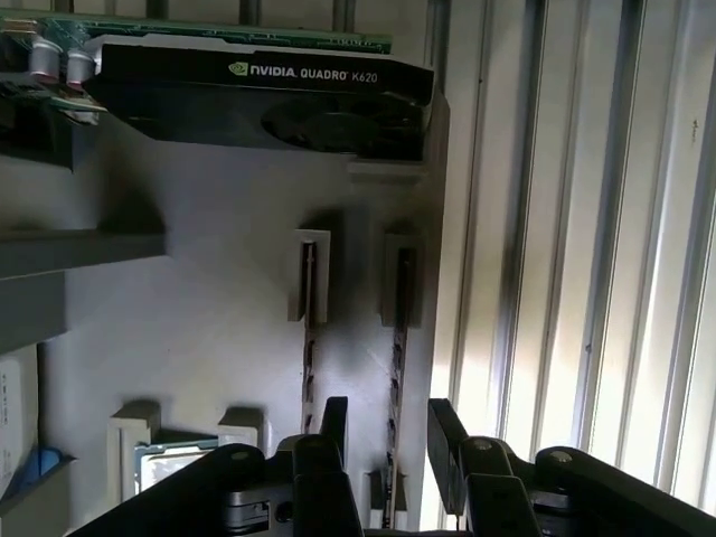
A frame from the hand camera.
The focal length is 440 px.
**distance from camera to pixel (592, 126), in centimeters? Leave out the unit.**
18.2

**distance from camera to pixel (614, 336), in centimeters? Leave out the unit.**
19.3

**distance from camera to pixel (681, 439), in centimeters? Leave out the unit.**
20.0

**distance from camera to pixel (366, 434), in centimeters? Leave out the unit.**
19.4

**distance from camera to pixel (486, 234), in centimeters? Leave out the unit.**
18.8

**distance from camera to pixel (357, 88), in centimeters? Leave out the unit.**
10.7

